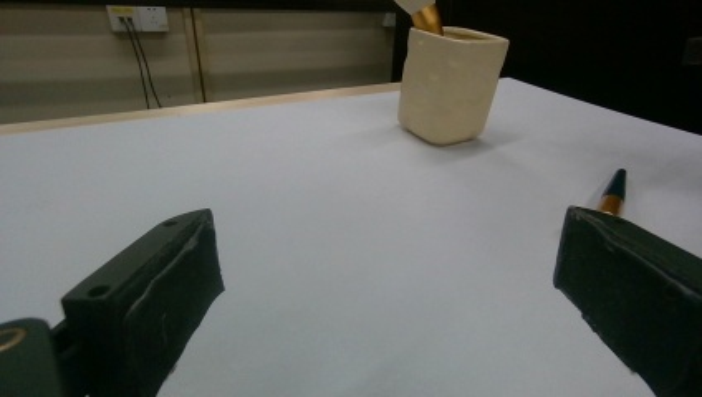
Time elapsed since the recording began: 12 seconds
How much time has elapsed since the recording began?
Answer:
A total of 12 seconds has elapsed since the recording began.
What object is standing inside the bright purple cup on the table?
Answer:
The cup is cream rather than purple, and it holds an object with a gold-coloured section.
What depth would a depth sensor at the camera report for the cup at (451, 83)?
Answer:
Roughly 34.9 cm.
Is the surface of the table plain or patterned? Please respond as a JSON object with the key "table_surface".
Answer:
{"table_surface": "plain"}
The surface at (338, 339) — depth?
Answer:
Roughly 18.1 cm.
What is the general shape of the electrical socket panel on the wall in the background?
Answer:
Rectangular
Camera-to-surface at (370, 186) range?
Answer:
31.0 cm or so.
